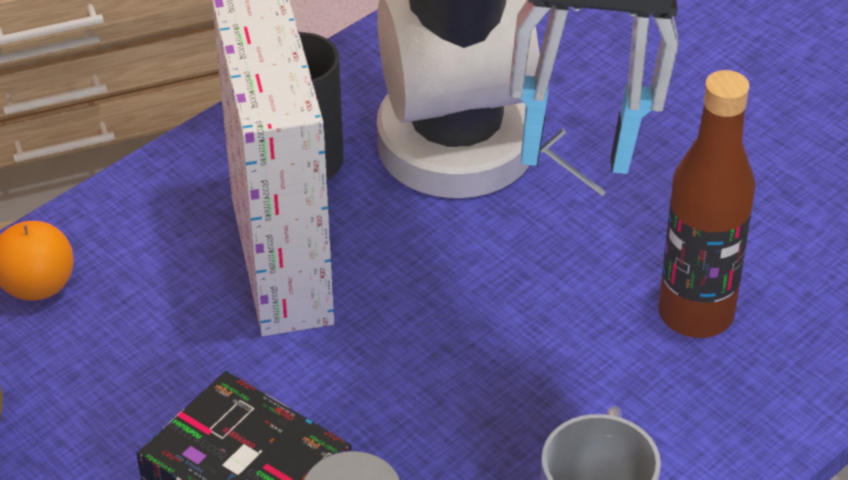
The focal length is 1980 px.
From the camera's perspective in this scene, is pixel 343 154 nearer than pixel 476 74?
No

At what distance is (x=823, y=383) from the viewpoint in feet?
4.890

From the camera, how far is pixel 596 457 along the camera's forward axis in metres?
1.355

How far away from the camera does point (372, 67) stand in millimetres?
1752

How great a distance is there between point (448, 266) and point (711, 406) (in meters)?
0.243

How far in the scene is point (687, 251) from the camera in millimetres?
1464

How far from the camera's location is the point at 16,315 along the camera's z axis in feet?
5.063

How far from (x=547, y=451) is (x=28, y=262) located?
45.3 centimetres

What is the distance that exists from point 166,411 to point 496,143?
1.184ft

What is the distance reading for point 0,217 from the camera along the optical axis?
2.852 meters

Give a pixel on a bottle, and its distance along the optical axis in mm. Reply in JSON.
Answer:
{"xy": [709, 216], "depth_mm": 1431}

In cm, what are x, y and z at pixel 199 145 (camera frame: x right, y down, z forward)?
(-19.1, -8.0, 168.1)

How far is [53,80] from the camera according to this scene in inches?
107.39

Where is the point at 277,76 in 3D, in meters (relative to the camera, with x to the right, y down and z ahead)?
(-0.105, -0.117, 1.420)

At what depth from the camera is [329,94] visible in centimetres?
159.0

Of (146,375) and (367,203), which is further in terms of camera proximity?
(367,203)

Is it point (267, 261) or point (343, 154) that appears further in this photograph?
point (343, 154)

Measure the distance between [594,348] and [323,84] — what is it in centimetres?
30.2
